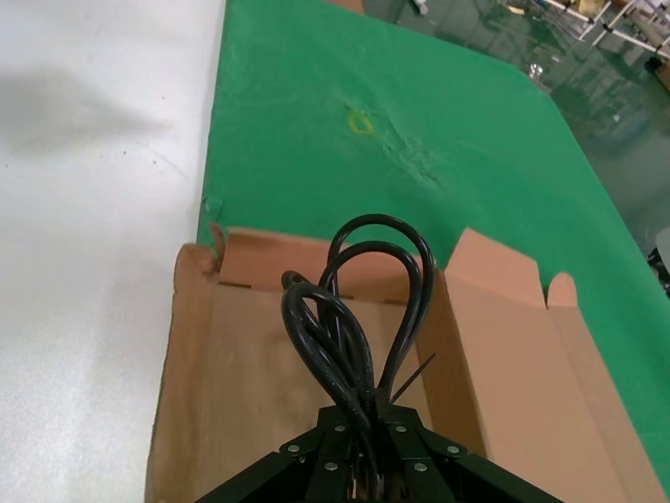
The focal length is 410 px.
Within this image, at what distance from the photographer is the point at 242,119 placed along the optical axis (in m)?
0.44

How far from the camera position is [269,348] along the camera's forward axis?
30.7cm

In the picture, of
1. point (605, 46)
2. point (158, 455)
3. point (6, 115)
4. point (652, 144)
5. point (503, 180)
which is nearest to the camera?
point (158, 455)

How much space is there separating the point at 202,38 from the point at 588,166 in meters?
0.61

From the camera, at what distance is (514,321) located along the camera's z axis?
388 mm

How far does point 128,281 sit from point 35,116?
7.30 inches

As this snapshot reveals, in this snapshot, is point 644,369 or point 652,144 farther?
point 652,144

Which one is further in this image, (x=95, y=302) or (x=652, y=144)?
(x=652, y=144)

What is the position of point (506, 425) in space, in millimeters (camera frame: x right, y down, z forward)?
(124, 126, 298)

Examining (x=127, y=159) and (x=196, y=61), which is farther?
(x=196, y=61)

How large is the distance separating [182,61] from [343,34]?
27.0 centimetres

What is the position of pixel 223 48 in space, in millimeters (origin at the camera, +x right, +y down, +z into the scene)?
(-139, -251, 498)

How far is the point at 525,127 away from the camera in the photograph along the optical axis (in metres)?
0.66

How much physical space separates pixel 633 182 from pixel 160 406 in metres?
3.20

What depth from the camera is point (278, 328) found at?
1.046 feet

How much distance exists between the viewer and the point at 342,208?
1.366 feet

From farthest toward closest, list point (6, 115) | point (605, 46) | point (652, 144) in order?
point (605, 46), point (652, 144), point (6, 115)

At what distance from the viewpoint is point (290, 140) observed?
445mm

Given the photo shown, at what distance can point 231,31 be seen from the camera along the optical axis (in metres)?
0.52

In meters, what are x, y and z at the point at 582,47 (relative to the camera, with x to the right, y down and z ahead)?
(2.303, -1.936, 3.805)

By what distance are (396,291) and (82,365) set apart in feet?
0.79

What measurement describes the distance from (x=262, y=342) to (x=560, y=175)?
53.3cm

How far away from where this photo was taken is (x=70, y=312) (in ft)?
0.91
